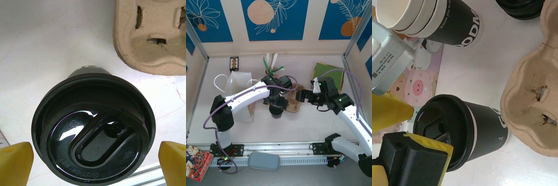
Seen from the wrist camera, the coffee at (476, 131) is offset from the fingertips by 0.8 inches left.
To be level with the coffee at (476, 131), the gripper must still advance 4.9 inches.
